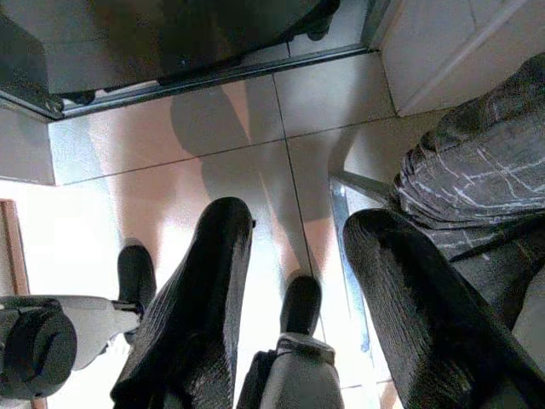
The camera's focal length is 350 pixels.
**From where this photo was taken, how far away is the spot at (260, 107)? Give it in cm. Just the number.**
64.3

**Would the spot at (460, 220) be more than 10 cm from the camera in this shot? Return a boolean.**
true

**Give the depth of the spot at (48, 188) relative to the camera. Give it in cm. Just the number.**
65.8

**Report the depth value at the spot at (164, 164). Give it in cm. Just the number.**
65.4

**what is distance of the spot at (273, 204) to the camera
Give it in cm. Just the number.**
64.1

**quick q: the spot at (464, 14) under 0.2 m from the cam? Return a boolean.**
false

